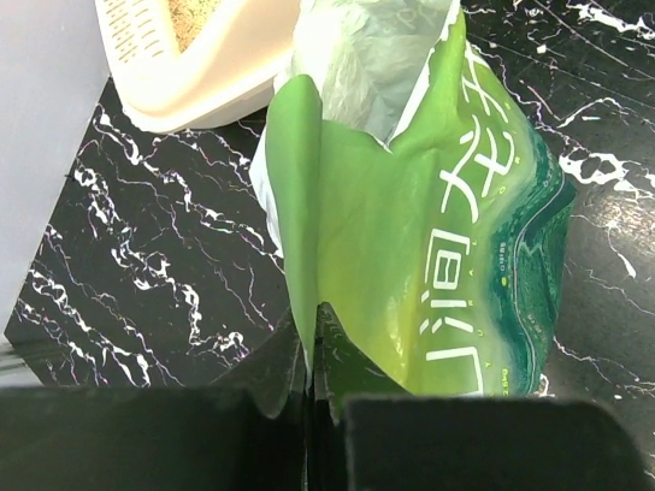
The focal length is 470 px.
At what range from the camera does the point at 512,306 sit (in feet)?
0.759

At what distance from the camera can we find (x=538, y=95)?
357 mm

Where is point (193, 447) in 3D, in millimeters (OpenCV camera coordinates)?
(-9, 13, 31)

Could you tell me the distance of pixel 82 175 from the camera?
1.939ft

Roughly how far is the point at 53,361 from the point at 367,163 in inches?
23.96

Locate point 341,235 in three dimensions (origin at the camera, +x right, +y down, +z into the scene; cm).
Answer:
(0.4, -0.3, 15.2)

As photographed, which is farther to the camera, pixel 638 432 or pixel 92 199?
pixel 92 199

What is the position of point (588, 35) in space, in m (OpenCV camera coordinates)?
(0.190, -0.153, 0.344)

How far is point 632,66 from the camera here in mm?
331

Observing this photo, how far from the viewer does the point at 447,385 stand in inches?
7.27

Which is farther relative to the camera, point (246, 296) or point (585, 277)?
point (246, 296)

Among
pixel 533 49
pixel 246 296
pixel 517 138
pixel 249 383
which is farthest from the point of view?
pixel 246 296

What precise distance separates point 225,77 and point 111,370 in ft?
1.248

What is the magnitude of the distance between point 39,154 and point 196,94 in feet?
0.985

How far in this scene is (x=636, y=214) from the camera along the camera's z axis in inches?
12.86

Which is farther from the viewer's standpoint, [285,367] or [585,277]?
[585,277]

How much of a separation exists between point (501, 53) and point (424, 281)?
27.2cm

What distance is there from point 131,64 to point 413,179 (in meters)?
0.359

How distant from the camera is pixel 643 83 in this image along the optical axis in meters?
0.328

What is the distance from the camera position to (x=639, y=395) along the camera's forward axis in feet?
1.053

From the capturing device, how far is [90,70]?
55.6 cm

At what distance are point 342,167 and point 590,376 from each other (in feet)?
0.930

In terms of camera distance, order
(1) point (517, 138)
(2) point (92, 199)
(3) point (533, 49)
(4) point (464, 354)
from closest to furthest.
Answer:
(4) point (464, 354)
(1) point (517, 138)
(3) point (533, 49)
(2) point (92, 199)
